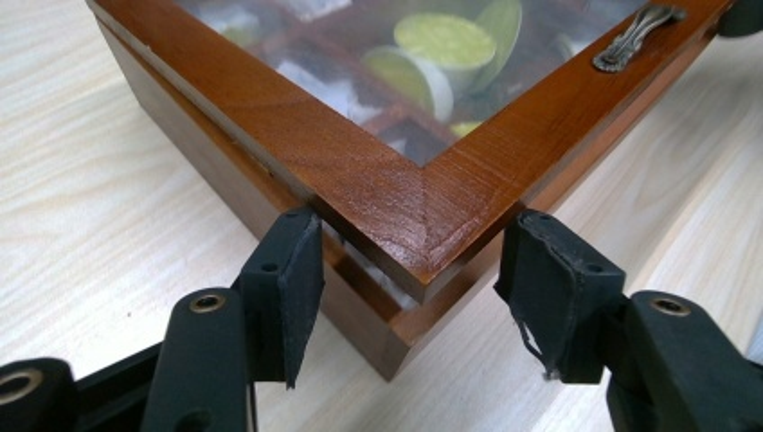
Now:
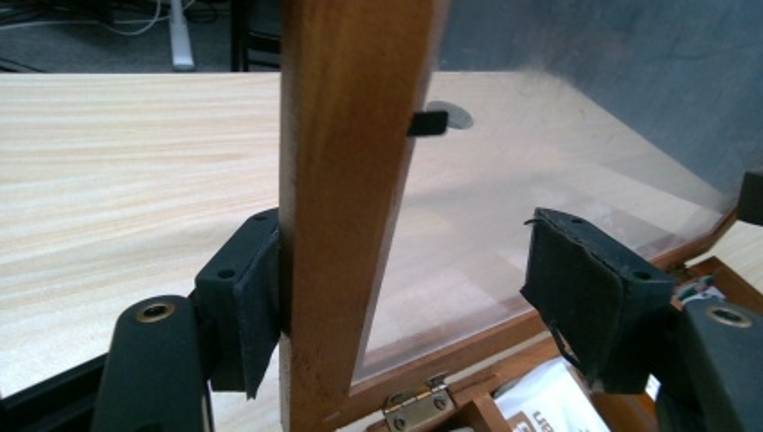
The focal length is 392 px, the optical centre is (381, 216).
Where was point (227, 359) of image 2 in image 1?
on the gripper
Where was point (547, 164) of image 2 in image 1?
out of view
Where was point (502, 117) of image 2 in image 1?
out of view
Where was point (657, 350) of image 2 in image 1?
on the gripper
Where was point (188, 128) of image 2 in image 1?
out of view
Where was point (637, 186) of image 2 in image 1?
out of view
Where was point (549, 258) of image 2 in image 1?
on the gripper
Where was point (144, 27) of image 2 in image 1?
out of view
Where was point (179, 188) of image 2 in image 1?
out of view
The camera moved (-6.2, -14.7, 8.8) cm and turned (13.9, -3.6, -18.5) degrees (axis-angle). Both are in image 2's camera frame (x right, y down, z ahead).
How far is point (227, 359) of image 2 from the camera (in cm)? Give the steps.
Match in image 1: it moves with the camera, so can't triangulate
Depth by eye ~ 6.9 cm
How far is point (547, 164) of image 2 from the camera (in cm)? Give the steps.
Match in image 1: out of view, so can't triangulate
Depth by eye ~ 9.3 cm
